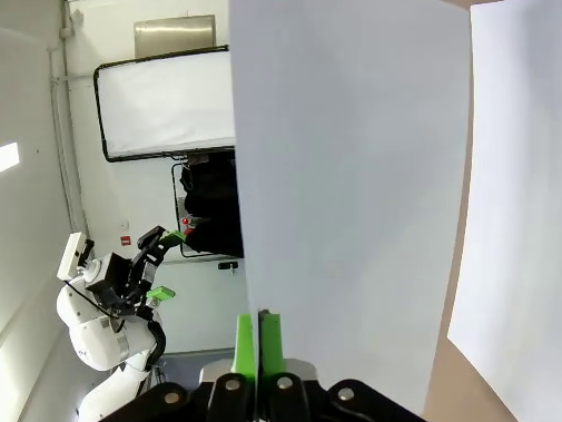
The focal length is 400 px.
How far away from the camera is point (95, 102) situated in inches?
153.41

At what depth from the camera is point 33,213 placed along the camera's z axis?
304.6cm

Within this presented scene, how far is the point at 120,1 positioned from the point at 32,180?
6.812ft

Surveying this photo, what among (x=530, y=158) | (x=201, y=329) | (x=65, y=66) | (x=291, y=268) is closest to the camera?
(x=291, y=268)

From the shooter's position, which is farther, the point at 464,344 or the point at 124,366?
the point at 124,366

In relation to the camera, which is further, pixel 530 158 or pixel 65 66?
pixel 65 66

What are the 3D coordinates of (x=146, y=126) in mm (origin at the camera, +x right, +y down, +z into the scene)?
(-1363, -870, 3881)

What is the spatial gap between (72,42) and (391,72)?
4517 millimetres

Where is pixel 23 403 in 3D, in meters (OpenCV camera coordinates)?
(-1.950, 1.477, 2.375)

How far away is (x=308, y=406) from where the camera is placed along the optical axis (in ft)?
0.314

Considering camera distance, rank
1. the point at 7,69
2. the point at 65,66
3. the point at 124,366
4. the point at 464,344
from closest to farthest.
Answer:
the point at 464,344 → the point at 124,366 → the point at 7,69 → the point at 65,66

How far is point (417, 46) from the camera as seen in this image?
6.34 inches

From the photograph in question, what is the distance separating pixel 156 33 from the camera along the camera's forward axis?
3.738 m

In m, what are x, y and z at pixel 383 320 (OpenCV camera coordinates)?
(0.052, 0.054, 0.192)

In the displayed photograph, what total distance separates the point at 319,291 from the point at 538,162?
176 millimetres

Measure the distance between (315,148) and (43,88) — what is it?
158.18 inches

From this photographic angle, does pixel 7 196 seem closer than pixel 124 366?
No

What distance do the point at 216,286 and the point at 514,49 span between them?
4.797m

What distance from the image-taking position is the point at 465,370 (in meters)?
0.321

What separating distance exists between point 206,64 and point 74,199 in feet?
6.644

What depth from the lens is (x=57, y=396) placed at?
2.985m

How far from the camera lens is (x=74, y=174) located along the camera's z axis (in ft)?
13.041

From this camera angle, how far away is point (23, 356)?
8.344 ft
